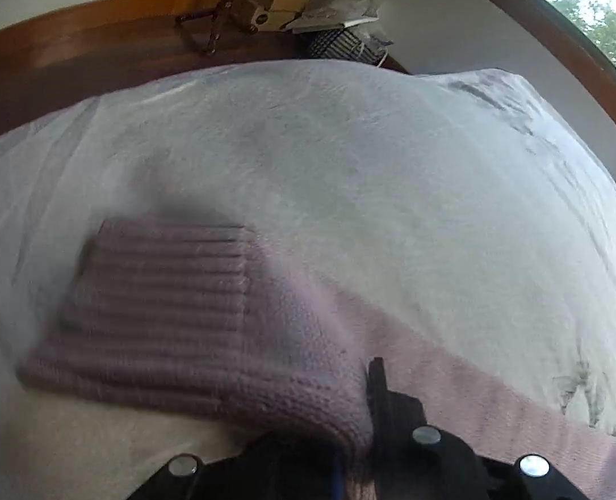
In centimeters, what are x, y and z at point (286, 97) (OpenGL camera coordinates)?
(-1.8, 11.3, -24.0)

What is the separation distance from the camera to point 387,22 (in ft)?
5.329

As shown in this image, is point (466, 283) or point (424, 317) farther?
point (466, 283)

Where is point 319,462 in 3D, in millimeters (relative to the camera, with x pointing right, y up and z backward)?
(1, -54, -78)

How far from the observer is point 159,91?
0.702 feet

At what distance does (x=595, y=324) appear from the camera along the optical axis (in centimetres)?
27.0

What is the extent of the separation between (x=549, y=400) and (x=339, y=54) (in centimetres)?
178.5

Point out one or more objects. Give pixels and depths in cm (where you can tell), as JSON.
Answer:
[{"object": "white blanket", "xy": [356, 168], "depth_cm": 21.5}, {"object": "ribbed cuff", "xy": [157, 287]}]

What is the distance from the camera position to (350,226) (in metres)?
0.191

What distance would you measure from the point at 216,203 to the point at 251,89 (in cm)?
11.6

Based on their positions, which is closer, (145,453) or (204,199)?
(145,453)

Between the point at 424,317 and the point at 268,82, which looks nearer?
the point at 424,317

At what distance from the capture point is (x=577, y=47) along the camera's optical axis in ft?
3.352

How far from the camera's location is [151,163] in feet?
0.580

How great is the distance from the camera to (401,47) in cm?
163.6

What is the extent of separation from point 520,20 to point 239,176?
1753 mm

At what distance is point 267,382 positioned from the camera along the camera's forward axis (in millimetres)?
97

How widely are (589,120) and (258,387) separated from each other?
5.691 feet
